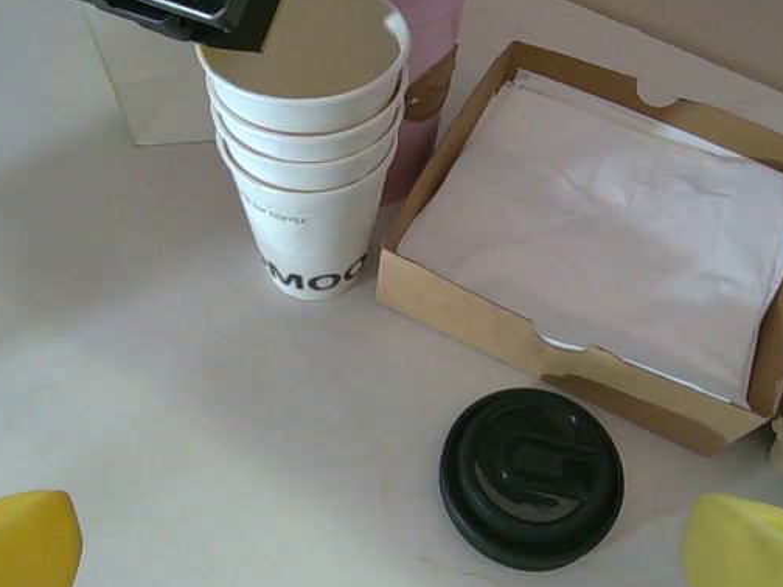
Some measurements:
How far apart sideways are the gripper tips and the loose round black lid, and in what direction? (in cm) Roughly 7.2 centimeters to the right.
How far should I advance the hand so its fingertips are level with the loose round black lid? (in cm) About 15.4 centimeters along the axis.
